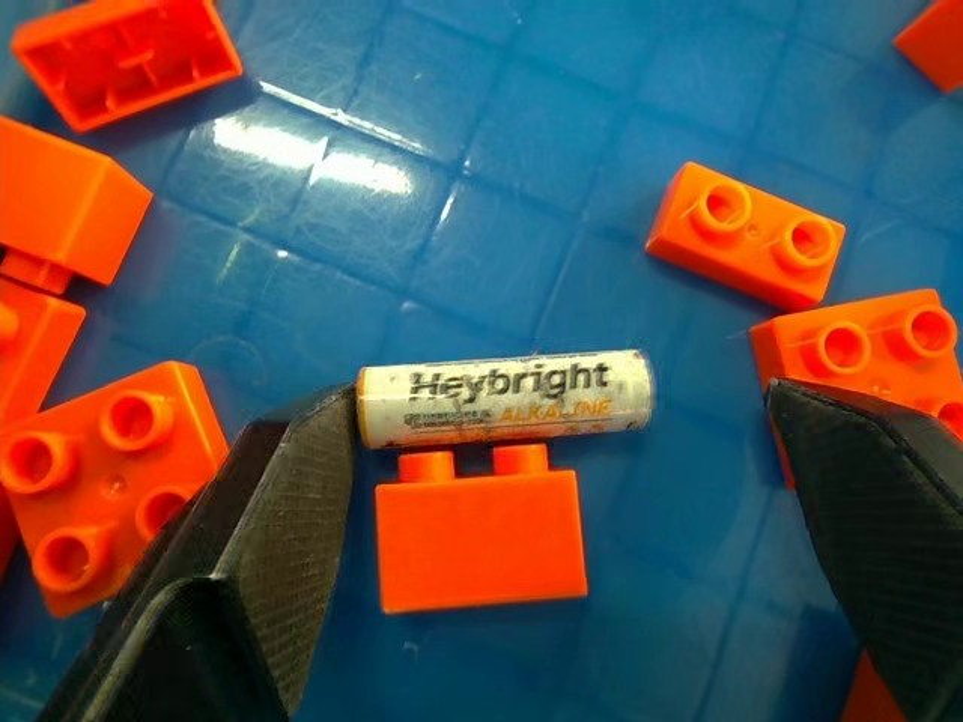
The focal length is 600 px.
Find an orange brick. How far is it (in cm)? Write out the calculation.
Location: (477, 540)
Edges: (376, 535), (580, 518)
Apparent size = √((580 − 376)² + (535 − 518)²) = 205 px
Physical size ≈ 3.1 cm
Distance from the camera = focal length × physical size ÷ apparent size = 600 × 3.1 ÷ 205 = 9.1 cm
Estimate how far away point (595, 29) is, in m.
0.122
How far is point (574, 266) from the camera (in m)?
0.114
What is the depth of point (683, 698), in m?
0.103
